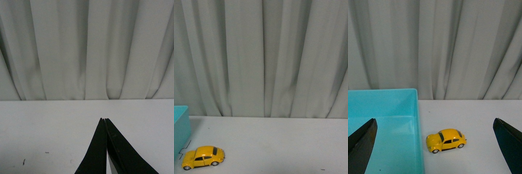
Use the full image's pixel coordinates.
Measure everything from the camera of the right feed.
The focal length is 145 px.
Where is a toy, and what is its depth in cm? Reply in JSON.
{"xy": [446, 140], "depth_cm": 36.0}
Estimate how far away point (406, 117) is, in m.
0.48
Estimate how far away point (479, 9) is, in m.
0.38
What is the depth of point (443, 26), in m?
0.41
